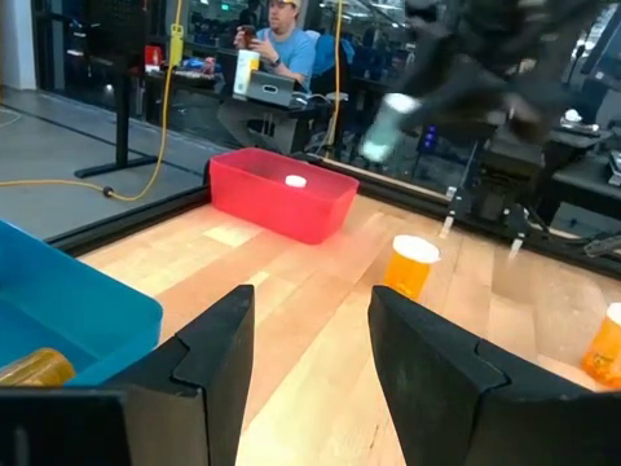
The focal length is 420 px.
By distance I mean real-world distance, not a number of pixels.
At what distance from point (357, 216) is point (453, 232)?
16.7cm

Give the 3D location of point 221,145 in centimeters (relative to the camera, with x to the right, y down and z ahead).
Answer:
(-80.3, -78.4, 370.8)

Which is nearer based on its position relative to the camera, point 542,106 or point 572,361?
point 542,106

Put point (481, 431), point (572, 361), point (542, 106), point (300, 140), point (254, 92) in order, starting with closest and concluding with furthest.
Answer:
1. point (481, 431)
2. point (542, 106)
3. point (572, 361)
4. point (254, 92)
5. point (300, 140)

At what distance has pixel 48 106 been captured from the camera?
13.124ft

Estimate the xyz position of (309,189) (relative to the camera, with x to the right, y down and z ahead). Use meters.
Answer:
(-0.003, -0.065, 0.635)

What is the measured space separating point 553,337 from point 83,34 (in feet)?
8.962

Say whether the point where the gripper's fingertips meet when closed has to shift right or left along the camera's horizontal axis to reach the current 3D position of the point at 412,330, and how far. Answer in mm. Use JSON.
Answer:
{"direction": "right", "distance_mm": 18}

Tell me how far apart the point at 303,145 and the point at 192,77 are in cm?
78.6

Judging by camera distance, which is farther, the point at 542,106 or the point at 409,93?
the point at 409,93

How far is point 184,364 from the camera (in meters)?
0.064

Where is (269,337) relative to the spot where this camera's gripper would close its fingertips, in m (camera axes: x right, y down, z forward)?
(-0.036, 0.069, 0.246)

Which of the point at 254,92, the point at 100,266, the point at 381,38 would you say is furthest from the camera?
the point at 381,38

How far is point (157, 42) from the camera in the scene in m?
2.427

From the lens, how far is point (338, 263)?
51.5 cm

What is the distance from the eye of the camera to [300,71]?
7.846ft

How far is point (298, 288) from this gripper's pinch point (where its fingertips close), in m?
0.334

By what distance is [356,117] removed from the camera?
131.33 inches

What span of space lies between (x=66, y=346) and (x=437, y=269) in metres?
0.443

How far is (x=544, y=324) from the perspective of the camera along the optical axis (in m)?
0.493

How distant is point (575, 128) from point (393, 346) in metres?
1.379

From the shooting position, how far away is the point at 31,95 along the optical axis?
4262 millimetres

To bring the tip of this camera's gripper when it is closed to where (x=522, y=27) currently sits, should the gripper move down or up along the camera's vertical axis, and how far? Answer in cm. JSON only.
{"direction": "up", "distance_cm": 18.3}

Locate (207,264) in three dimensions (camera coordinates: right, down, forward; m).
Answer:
(-0.111, 0.034, 0.439)

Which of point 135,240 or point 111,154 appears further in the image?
point 111,154

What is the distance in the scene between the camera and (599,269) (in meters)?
0.685

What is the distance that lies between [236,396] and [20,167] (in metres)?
3.163
